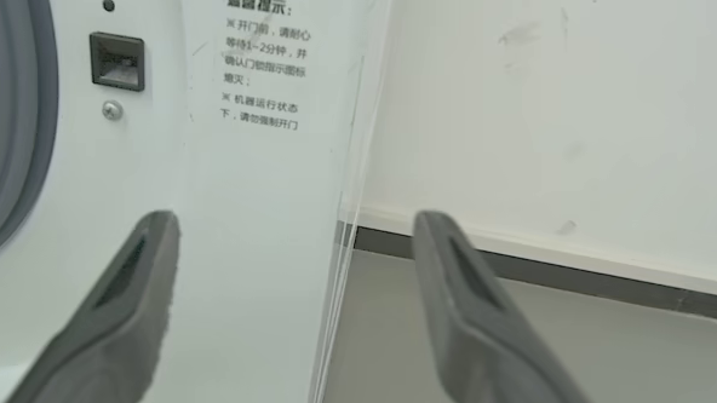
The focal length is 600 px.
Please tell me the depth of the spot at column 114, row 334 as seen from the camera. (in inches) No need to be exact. 3 in
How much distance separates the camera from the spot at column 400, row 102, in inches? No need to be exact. 34 in
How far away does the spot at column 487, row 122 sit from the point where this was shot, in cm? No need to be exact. 86 cm
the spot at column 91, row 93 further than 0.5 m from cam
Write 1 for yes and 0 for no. 0
